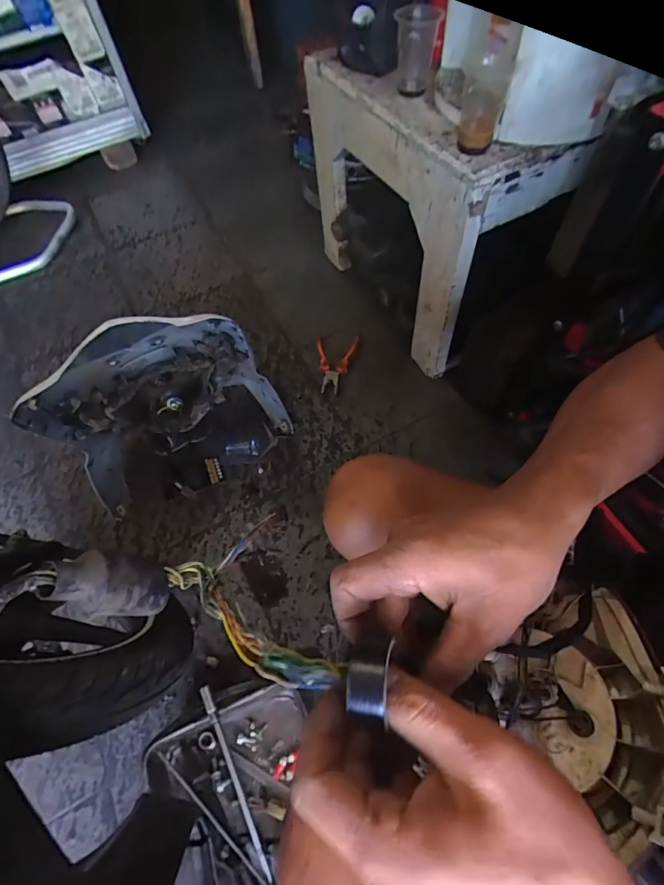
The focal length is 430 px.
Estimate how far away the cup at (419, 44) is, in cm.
65.7
